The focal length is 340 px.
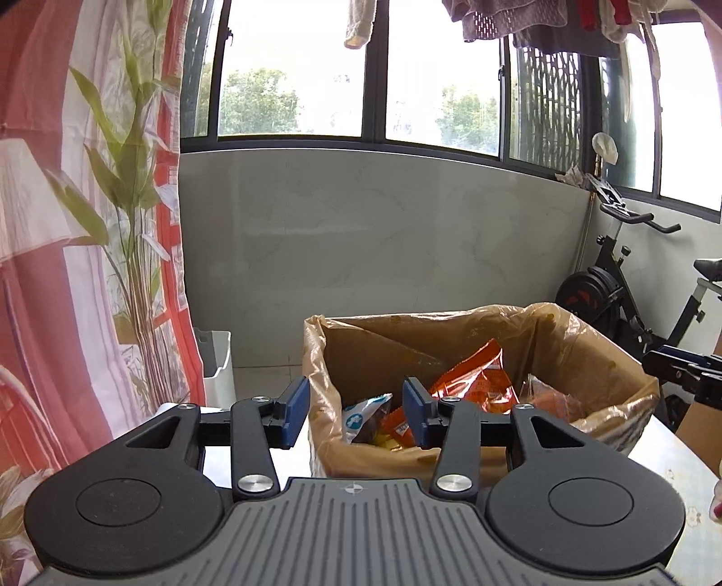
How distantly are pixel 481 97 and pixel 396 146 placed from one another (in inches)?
23.48

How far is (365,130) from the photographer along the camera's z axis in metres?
1.398

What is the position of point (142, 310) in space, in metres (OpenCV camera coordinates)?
(-0.358, 0.008, 0.492)

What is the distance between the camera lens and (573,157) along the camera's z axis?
1.707 m

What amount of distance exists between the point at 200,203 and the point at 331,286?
2.219ft

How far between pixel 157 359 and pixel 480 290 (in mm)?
1523

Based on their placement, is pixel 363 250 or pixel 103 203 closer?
pixel 103 203

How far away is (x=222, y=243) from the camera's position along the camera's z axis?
4.328ft

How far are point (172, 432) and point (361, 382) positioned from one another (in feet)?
0.889

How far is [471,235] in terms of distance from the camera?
1540mm

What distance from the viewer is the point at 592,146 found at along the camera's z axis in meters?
1.582

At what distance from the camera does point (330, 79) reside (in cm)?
127.1

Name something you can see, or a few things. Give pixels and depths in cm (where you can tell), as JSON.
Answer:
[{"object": "tan plastic bag", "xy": [600, 356], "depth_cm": 27.7}, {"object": "white bin", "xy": [216, 365]}, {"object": "exercise bike", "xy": [631, 293]}, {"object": "orange packet", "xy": [474, 383]}]

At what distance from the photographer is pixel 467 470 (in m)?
0.065

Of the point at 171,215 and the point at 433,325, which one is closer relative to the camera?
the point at 433,325

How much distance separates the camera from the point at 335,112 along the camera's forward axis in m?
1.339

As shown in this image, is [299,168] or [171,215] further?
[299,168]

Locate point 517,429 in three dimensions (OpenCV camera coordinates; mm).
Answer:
(45, 34, 80)
